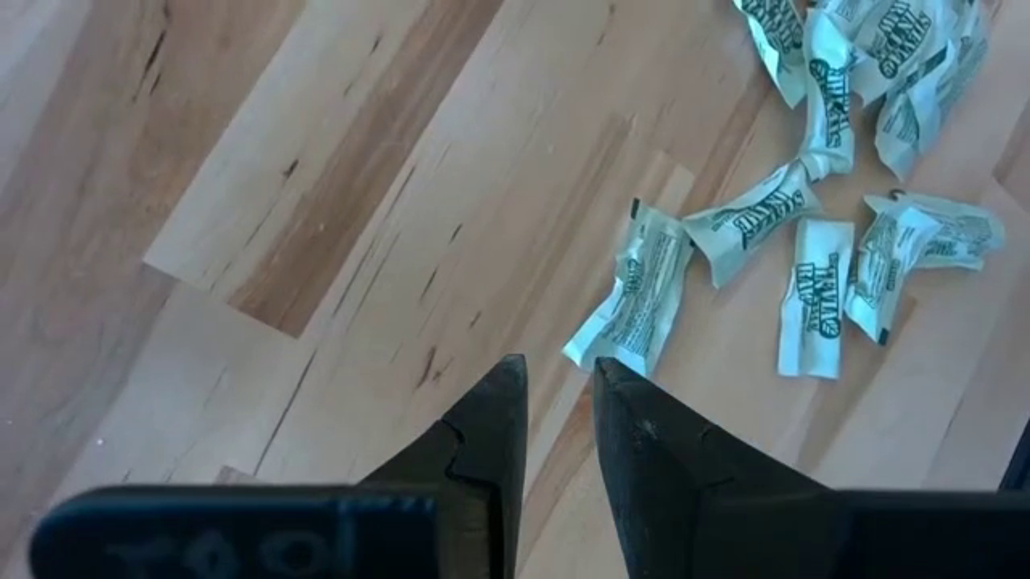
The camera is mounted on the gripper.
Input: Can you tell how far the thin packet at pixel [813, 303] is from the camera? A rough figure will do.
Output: approx. 20 centimeters
